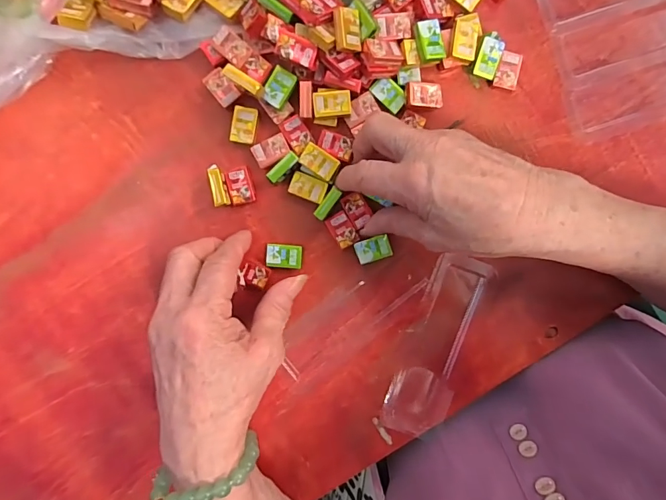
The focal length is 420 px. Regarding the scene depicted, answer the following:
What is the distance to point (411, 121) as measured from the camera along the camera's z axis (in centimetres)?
29.4

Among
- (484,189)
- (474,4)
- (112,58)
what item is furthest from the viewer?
(112,58)

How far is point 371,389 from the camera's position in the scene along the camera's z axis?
319 millimetres

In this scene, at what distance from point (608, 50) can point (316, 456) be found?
373 mm

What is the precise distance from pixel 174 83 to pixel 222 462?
25.6 centimetres

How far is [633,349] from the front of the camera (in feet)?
0.90

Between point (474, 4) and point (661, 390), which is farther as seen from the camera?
point (474, 4)

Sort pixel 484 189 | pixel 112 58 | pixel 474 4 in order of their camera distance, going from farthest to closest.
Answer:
pixel 112 58 → pixel 474 4 → pixel 484 189

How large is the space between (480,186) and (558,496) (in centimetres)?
19.6

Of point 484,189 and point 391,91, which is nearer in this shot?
point 484,189

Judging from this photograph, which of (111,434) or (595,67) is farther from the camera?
(111,434)

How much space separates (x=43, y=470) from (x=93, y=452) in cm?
4.4

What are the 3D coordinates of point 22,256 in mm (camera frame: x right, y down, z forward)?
(-226, 5, 334)

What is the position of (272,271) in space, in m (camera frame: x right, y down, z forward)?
(-0.043, 0.016, 0.313)

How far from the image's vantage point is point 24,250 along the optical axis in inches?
13.14

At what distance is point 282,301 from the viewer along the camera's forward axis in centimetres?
28.8

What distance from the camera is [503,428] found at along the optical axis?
1.009ft

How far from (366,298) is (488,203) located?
4.84 inches

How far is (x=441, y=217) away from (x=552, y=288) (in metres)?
0.13

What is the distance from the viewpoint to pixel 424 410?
31.1 cm

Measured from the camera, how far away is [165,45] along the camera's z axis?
0.31 meters

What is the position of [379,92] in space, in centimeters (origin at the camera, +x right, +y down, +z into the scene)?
(3.4, -11.1, 29.4)

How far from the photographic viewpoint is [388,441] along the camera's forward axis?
0.32m
